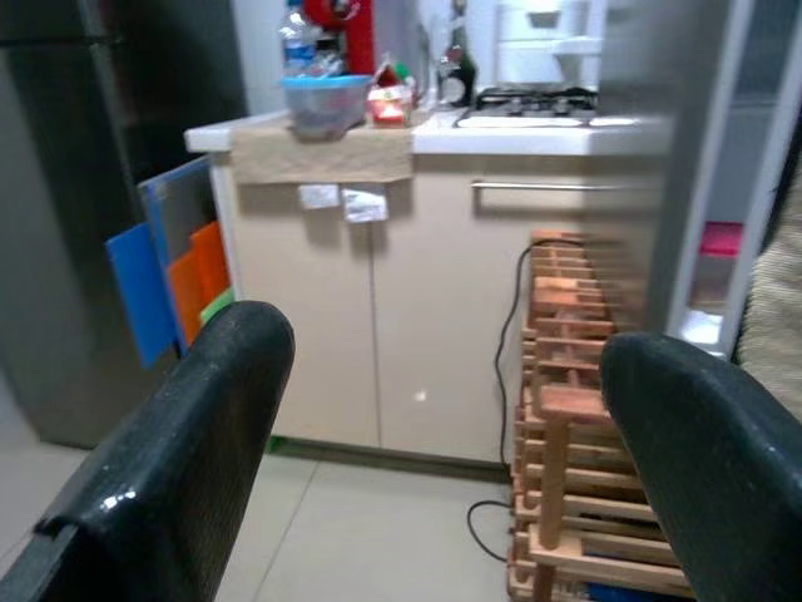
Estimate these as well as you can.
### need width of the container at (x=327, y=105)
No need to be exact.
About 13cm

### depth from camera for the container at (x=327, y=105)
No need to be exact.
About 82cm

